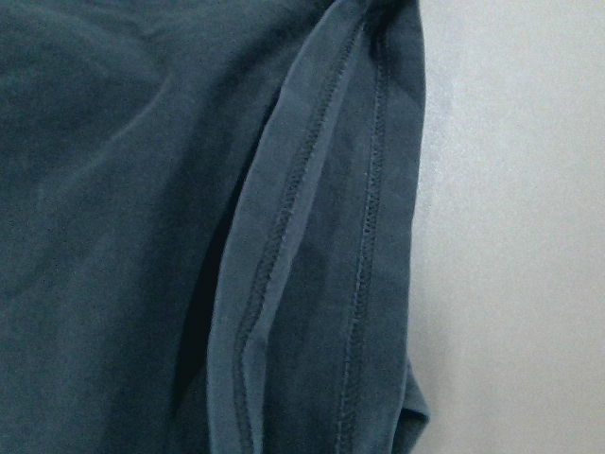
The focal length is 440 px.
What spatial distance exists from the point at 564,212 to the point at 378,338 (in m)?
0.11

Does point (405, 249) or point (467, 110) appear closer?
point (405, 249)

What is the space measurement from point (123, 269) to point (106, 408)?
0.05 meters

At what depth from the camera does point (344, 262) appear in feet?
0.56

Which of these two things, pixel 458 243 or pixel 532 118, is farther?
pixel 532 118

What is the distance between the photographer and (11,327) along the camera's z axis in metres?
0.15

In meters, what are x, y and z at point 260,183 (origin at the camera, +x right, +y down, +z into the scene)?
(-0.016, -0.016, 0.164)

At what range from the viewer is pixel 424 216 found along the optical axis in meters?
0.19

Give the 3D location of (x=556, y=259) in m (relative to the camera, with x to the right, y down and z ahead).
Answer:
(0.113, 0.015, 0.196)

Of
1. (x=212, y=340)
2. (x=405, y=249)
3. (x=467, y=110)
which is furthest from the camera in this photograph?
(x=467, y=110)

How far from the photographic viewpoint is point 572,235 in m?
0.20

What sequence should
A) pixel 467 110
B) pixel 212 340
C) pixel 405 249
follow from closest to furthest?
pixel 212 340, pixel 405 249, pixel 467 110

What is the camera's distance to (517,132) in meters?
0.21

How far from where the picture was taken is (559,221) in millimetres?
201

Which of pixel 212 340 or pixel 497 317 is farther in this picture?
pixel 497 317

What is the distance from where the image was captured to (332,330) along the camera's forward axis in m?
0.16

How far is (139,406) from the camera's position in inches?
5.77

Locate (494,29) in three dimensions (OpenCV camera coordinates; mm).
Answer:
(97, -99, 221)

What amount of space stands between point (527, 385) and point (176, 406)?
0.456 ft

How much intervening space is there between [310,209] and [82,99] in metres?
0.10

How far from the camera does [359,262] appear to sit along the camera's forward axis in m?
0.17

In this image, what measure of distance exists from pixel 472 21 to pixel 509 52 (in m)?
0.03

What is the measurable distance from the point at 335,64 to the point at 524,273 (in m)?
0.12
